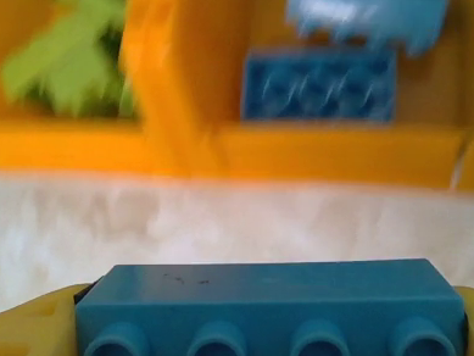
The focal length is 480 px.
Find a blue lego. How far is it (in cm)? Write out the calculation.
Position in the image: (360, 341)
Opposite edges: (78, 340), (466, 340)
Size in pixels = 466 − 78 = 388 px
Actual size ≈ 6.1 cm
Depth = focal length × actual size ÷ size in pixels = 480 × 6.1 ÷ 388 = 7.5 cm
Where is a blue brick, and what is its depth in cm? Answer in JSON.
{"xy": [382, 10], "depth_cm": 18.9}
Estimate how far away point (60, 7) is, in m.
0.271
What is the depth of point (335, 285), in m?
0.080
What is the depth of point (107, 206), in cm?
24.6
